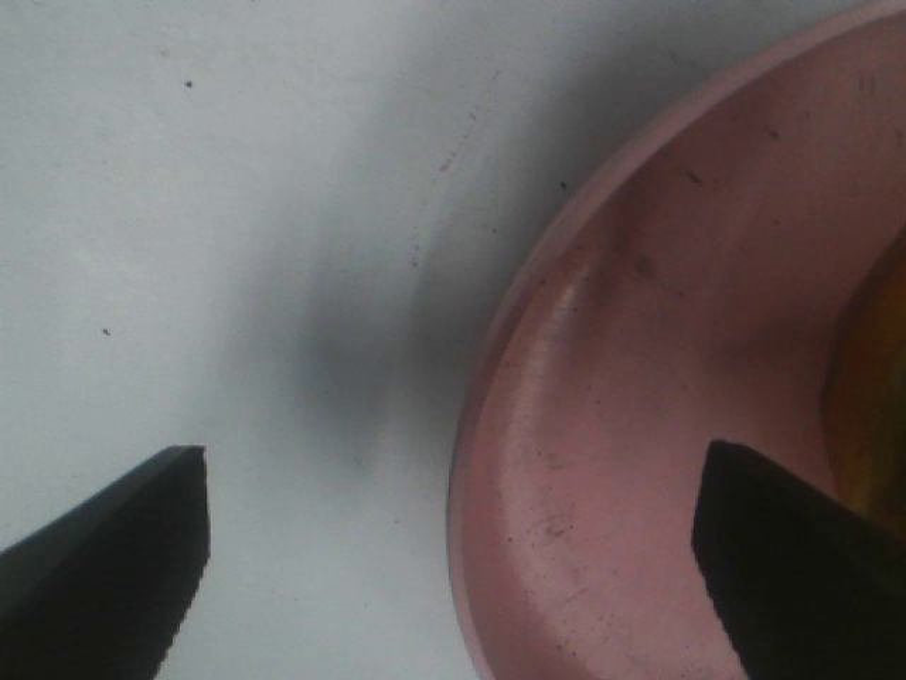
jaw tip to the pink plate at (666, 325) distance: 6 centimeters
